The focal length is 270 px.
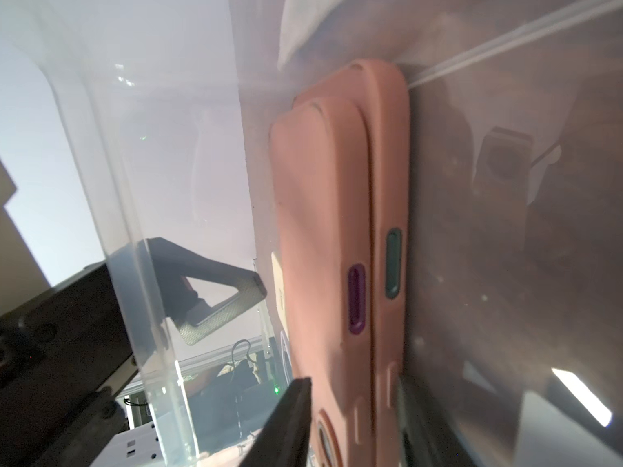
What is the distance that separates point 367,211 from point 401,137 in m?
0.020

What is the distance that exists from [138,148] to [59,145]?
0.497 m

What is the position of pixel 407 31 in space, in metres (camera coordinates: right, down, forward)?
(0.023, -0.046, 0.065)

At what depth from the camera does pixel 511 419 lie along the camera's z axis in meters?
0.058

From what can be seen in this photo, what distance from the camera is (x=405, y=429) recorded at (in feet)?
0.247

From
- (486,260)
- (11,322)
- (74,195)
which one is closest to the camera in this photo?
(486,260)

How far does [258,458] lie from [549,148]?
0.085m

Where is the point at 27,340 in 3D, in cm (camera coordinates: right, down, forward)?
(-12.2, 4.3, 12.7)

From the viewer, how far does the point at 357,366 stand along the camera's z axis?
0.084 meters

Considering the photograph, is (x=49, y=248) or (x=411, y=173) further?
(x=49, y=248)

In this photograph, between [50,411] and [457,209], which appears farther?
[50,411]

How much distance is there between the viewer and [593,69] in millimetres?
37

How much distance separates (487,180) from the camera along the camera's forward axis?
54 millimetres

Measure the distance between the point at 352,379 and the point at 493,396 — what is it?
39 millimetres

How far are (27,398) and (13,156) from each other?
1.747ft

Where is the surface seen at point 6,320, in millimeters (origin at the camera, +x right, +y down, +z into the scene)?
(-129, 34, 126)

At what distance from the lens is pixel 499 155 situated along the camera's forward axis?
5.1 cm

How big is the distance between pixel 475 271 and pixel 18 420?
18.4 cm

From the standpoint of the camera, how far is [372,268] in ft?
0.259

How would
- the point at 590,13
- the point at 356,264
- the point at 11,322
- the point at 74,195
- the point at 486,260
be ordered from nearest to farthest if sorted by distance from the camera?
the point at 590,13 → the point at 486,260 → the point at 356,264 → the point at 11,322 → the point at 74,195

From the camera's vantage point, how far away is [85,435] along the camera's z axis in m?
0.138

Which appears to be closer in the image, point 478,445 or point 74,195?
point 478,445

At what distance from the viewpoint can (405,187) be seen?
73 millimetres
